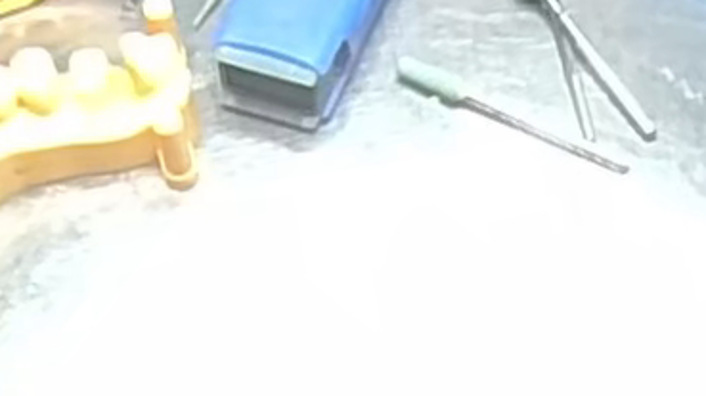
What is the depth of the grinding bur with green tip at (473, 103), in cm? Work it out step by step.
Opposite edges: (396, 65), (625, 174)
Real size ≈ 4.6 cm
Size in pixels = √((625 - 396)² + (174 - 65)²) = 254 px
Focal length ≈ 1240 px
Distance = focal length × real size / size in pixels = 1240 × 4.6 / 254 = 22.5 cm
